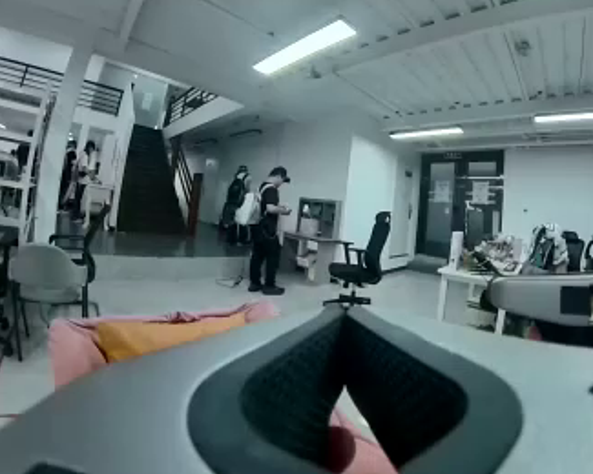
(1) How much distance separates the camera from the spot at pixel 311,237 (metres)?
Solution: 4.054 metres
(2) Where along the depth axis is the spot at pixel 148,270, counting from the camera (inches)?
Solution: 137.2 inches
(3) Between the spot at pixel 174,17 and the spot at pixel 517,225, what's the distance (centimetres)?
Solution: 611.7 centimetres
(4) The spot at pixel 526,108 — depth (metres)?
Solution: 2.619 metres
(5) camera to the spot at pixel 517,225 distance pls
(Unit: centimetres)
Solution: 416.8 centimetres
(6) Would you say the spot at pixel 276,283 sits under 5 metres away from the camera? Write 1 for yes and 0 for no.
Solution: 1
